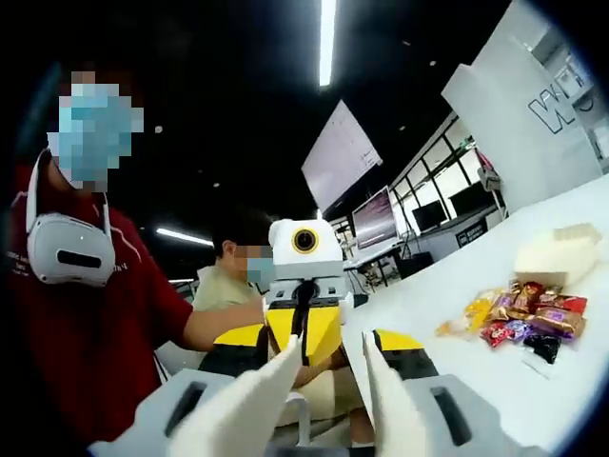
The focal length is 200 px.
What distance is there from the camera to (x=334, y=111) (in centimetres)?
78.6

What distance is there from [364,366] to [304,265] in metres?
0.18

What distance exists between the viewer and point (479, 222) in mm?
1830

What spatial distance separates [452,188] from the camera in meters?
3.36

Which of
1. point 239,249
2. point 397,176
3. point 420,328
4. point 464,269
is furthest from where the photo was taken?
point 397,176

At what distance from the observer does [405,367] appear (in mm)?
62

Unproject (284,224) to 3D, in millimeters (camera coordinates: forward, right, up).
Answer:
(220, -35, 17)

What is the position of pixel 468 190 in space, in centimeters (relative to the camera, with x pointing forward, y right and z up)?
(269.4, 264.0, 84.3)

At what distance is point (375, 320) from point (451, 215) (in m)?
4.29

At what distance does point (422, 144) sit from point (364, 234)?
3.96 metres

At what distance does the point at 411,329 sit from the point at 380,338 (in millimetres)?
264

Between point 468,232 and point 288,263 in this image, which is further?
point 468,232

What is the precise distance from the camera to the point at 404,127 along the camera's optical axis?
2966 mm

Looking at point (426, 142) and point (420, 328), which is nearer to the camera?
point (420, 328)

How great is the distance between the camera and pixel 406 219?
5184 millimetres

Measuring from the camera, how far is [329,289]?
18.1 centimetres

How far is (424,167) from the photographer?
3.93 meters
